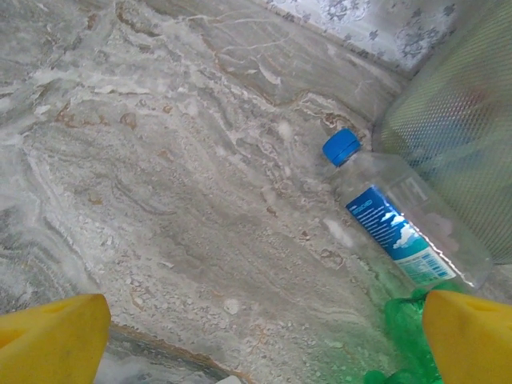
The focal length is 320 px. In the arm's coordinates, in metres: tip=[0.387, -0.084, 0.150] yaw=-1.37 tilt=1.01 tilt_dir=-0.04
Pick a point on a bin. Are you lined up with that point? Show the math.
Bin: pixel (456, 121)
Going straight down, the gripper lands at: (191, 342)
Error right in the picture ~ 0.170 m
Error up in the picture ~ 0.152 m
Picture right, in the arm's axes = (cos(yaw), sin(yaw)) = (cos(-1.37), sin(-1.37)) = (0.199, -0.980)
Picture up, in the arm's axes = (-sin(yaw), cos(yaw)) = (0.980, 0.199)
Move = error right * picture right + error up * picture up = 0.170 * (0.199, -0.980) + 0.152 * (0.980, 0.199) = (0.183, -0.136) m
New position = tip + move = (0.387, -0.084) + (0.183, -0.136) = (0.570, -0.220) m
Length of the move = sqrt(0.183**2 + (-0.136)**2) = 0.228 m
Lined up (within 0.02 m)? 0.228 >= 0.02, so no
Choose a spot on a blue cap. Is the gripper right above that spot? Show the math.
Blue cap: pixel (342, 147)
Going straight down, the gripper lands at: (191, 342)
Error right in the picture ~ 0.104 m
Error up in the picture ~ 0.150 m
Picture right, in the arm's axes = (cos(yaw), sin(yaw)) = (cos(-1.37), sin(-1.37)) = (0.199, -0.980)
Picture up, in the arm's axes = (-sin(yaw), cos(yaw)) = (0.980, 0.199)
Move = error right * picture right + error up * picture up = 0.104 * (0.199, -0.980) + 0.150 * (0.980, 0.199) = (0.168, -0.072) m
New position = tip + move = (0.387, -0.084) + (0.168, -0.072) = (0.555, -0.156) m
Length of the move = sqrt(0.168**2 + (-0.072)**2) = 0.183 m
Lined up (within 0.02 m)? 0.183 >= 0.02, so no
